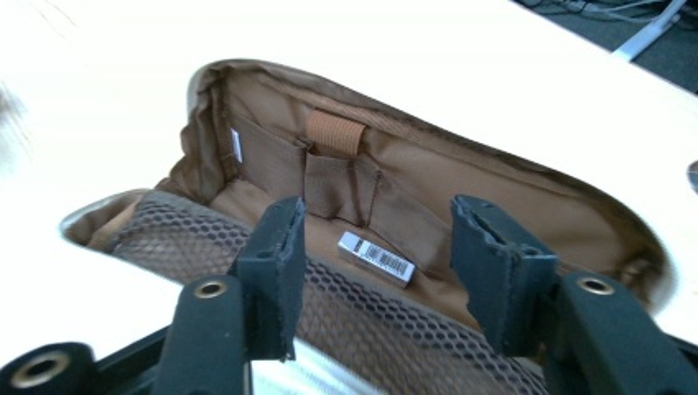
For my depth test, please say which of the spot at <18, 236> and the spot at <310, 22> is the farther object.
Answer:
the spot at <310, 22>
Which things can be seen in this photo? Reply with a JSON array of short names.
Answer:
["open brown pouch", "mesh pocket", "small white item with a barcode", "dark gripper fingers", "white table", "cables"]
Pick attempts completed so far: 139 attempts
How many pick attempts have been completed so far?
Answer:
So far, 139 attempts have been completed.
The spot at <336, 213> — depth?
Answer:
20.4cm
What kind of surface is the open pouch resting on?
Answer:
It is resting on a plain white tabletop.
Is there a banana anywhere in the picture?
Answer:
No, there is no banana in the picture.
